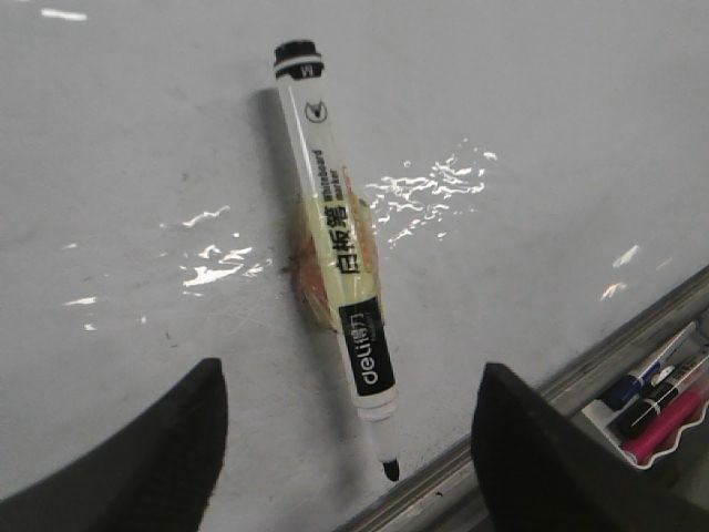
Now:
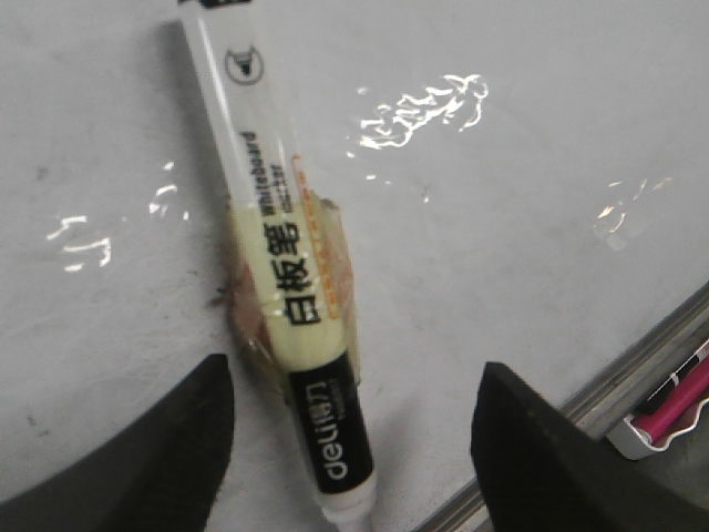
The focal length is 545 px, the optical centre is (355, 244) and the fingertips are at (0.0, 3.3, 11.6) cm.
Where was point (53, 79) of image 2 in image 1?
[195, 121]
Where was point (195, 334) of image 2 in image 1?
[271, 290]
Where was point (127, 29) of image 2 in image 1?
[239, 93]
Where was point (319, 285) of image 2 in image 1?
[359, 248]
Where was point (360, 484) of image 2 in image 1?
[386, 390]
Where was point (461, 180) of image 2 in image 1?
[455, 205]
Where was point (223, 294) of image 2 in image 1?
[289, 264]
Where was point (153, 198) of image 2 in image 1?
[248, 197]
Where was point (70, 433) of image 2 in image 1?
[190, 349]
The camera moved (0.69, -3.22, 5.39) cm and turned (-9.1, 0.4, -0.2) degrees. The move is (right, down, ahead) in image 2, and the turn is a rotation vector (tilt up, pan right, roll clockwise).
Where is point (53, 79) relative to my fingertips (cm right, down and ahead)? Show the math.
In image 1: (195, 121)
Lens distortion: small
With the camera's turn undone = (195, 121) rotated by (9.1, -0.4, 0.2) degrees = (183, 25)
Parallax in x = 183 - 53 = 130 px
Pixels from centre = 183 - 355 = -172 px
Depth = (focal length * move right - pixels from centre * move ahead) / parallax = (545 * 0.69 - (-172) * 5.39) / 130 = (376.05 - (-927.08)) / 130 = 1303.13 / 130 = 10.0 cm
Right of the camera = (x - centre x) * depth / focal length = (53 - 355) * 10.0 / 545 = -5.5 cm
Down from the camera = (y - centre y) * depth / focal length = (79 - 244) * 10.0 / 545 = -3.0 cm
Offset = (right, down, depth) - fingertips = (-5.5, -3.0, 10.0) - (0.0, 3.3, 11.6) = (-5.5, -6.3, -1.6) cm
Between the fingers? no
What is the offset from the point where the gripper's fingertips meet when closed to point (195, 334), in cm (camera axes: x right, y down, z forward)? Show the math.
In image 1: (271, 290)
Lens distortion: small
With the camera's turn undone = (271, 290) rotated by (9.1, -0.4, 0.2) degrees = (267, 203)
Parallax in y = 203 - 334 = -131 px
Pixels from centre = 203 - 244 = -41 px
Depth = (focal length * move down - pixels from centre * move ahead) / parallax = (545 * (-3.22) - (-41) * 5.39) / (-131) = (-1754.9 - (-220.99)) / (-131) = -1533.91 / (-131) = 11.7 cm
Right of the camera = (x - centre x) * depth / focal length = (195 - 355) * 11.7 / 545 = -3.4 cm
Down from the camera = (y - centre y) * depth / focal length = (334 - 244) * 11.7 / 545 = 1.9 cm
Offset = (right, down, depth) - fingertips = (-3.4, 1.9, 11.7) - (0.0, 3.3, 11.6) = (-3.4, -1.4, 0.1) cm
Between the fingers? maybe
